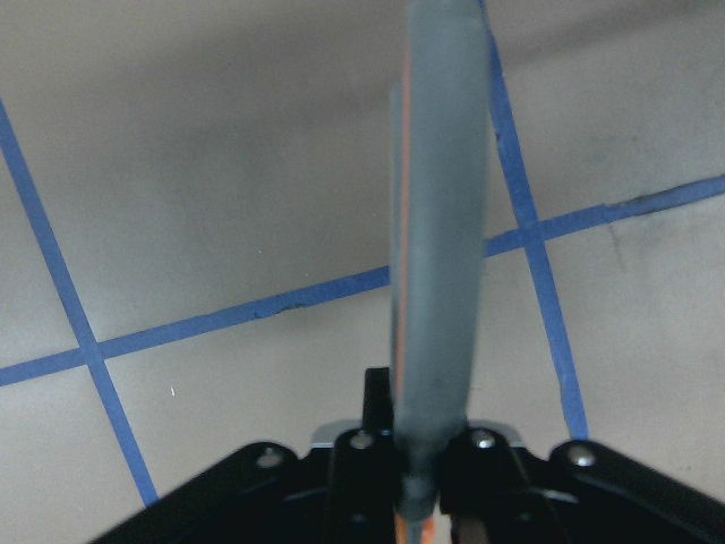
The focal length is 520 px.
distance from camera to the spot at pixel (x=701, y=222)? Report lengths in inches. Answer: 10.4 inches.
From the camera, how far is the spot at pixel (x=637, y=50)? Report lengths in inches. Answer: 10.0 inches.
Along the viewing direction, how far away is the spot at pixel (x=278, y=288)? Report lengths in inches. Answer: 11.1 inches.
